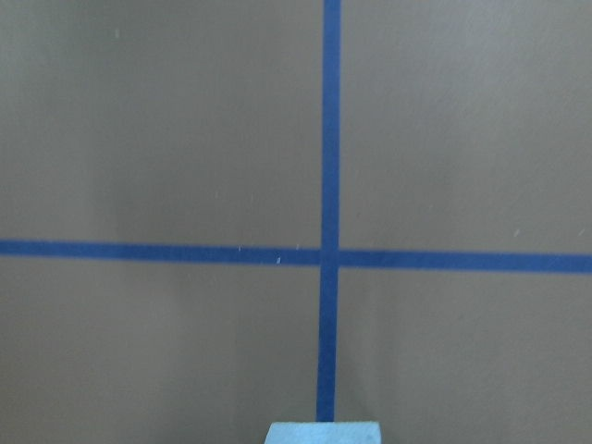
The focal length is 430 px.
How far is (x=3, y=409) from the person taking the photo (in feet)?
0.845

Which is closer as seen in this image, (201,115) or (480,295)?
(480,295)

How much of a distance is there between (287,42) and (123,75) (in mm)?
102

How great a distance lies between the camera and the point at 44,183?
26.2 cm

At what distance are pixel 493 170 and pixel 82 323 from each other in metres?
0.251

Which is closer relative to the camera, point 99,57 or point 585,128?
point 585,128

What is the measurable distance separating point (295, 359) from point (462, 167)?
14.0cm

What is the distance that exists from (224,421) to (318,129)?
174 millimetres

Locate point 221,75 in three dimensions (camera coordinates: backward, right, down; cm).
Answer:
(-25.2, -4.4, -8.6)

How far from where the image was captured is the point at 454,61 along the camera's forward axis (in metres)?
0.236

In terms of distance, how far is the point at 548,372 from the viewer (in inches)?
8.72

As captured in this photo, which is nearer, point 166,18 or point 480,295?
point 480,295

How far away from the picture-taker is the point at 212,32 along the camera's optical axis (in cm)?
25.4

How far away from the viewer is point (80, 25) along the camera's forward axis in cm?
26.5

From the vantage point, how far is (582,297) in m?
0.221

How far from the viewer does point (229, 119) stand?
250mm

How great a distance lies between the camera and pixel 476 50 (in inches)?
9.23

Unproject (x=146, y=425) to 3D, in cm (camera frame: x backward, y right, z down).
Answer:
(-24.7, -8.7, 11.9)

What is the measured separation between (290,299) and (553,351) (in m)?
0.140

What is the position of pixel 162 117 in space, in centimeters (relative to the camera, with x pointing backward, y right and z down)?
(-25.5, -8.0, -6.2)

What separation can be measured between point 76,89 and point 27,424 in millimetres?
206
